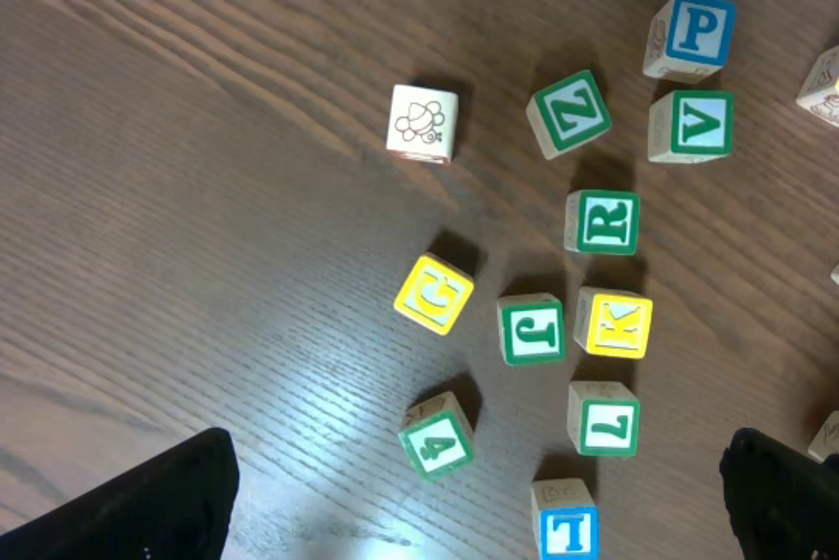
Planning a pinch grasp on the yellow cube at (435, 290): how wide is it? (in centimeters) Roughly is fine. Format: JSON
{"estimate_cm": 3}
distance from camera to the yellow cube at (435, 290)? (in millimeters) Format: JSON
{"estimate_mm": 245}
